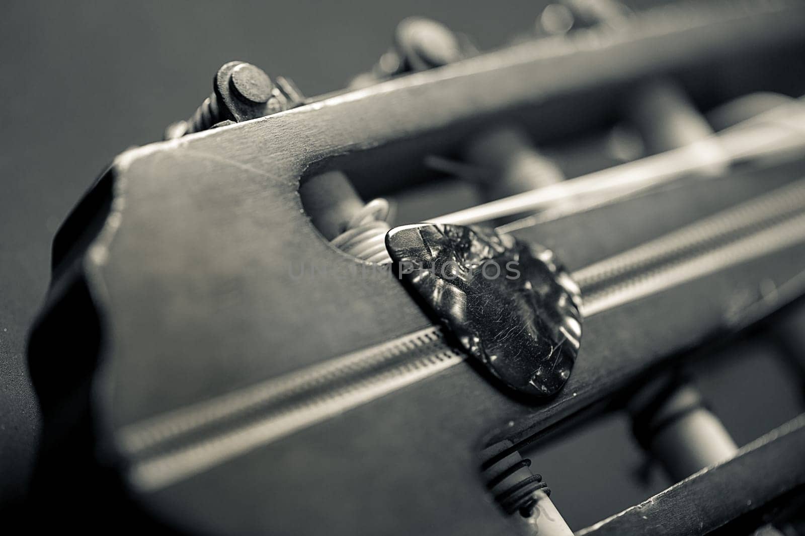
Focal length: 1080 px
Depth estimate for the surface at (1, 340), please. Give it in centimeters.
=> 17.9 cm.
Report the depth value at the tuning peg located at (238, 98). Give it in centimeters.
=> 16.0 cm.
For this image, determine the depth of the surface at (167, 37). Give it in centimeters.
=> 23.5 cm.
